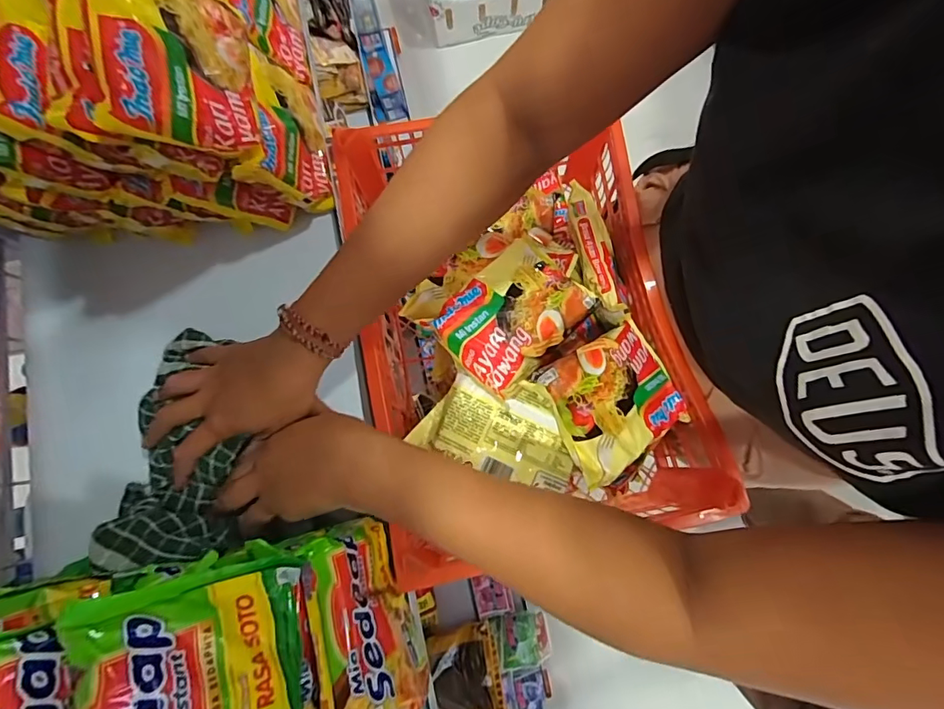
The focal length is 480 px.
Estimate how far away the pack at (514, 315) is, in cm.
40.8
